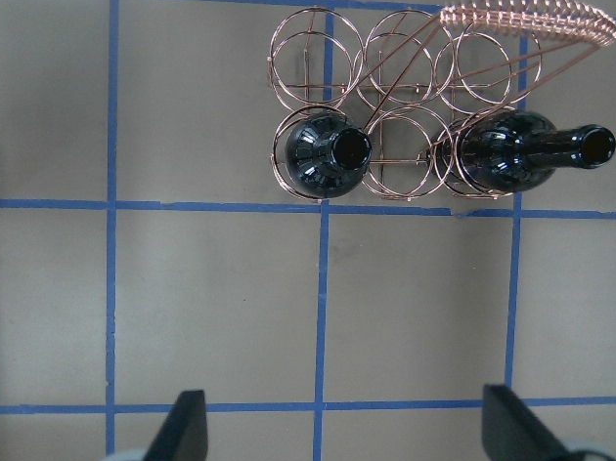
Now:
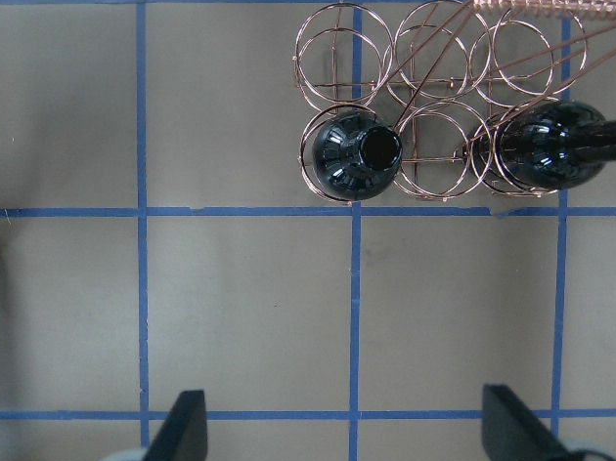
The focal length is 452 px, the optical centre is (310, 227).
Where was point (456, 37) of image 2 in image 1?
[424, 48]
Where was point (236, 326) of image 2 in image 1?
[204, 320]
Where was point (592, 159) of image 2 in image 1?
[543, 165]
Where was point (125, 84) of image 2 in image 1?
[97, 76]
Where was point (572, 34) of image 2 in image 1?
[529, 50]
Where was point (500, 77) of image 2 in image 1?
[462, 85]
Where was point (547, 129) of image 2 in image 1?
[503, 136]
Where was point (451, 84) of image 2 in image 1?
[416, 90]
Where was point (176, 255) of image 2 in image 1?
[145, 249]
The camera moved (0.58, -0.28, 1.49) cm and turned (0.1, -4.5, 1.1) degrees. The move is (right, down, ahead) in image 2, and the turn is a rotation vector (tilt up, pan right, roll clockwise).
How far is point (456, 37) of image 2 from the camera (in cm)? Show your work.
Match in image 1: (424, 48)
Lens distortion: small
With the camera's turn undone = (424, 48) rotated by (-0.1, 4.5, -1.1) degrees = (459, 42)
Disparity in y = 42 - 37 = 5 px, too small to triangulate
Depth ~ 49.4 cm
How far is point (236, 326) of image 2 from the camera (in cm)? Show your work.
Match in image 1: (204, 320)
Lens distortion: small
With the camera's turn undone = (204, 320) rotated by (-0.1, 4.5, -1.1) degrees = (243, 321)
Disparity in x = 243 - 236 = 7 px, too small to triangulate
Depth ~ 52.2 cm
